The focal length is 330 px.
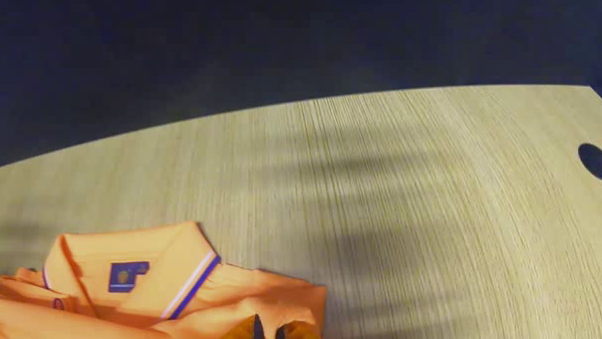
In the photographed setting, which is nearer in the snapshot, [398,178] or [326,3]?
[326,3]

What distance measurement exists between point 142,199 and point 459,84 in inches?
14.01

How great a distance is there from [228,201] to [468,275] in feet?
0.639

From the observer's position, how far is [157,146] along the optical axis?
0.305m

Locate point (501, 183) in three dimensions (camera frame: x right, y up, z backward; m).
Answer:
(0.175, -0.011, -0.237)

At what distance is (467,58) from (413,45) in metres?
0.070

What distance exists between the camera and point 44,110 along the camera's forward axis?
26.2 cm

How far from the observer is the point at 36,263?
0.717 feet

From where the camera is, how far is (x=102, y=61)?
0.230 m

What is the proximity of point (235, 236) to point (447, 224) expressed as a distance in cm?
16.0

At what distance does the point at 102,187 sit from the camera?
275mm

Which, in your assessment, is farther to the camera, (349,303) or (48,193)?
(48,193)

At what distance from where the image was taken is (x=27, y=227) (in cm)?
24.9

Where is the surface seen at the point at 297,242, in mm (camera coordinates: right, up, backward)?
(-2, -59, -223)

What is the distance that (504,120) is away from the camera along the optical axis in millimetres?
287

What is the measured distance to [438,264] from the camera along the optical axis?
0.200 meters

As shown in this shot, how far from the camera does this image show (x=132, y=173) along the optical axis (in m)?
0.284

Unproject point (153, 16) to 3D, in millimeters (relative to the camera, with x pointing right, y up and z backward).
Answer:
(-109, 138, -203)

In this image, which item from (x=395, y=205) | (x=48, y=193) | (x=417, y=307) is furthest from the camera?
(x=48, y=193)

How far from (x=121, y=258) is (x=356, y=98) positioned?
27.8 cm

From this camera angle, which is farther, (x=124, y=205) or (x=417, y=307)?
(x=124, y=205)

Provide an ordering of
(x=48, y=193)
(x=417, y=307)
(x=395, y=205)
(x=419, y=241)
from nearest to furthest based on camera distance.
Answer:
(x=417, y=307)
(x=419, y=241)
(x=395, y=205)
(x=48, y=193)

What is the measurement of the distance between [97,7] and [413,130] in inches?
11.68
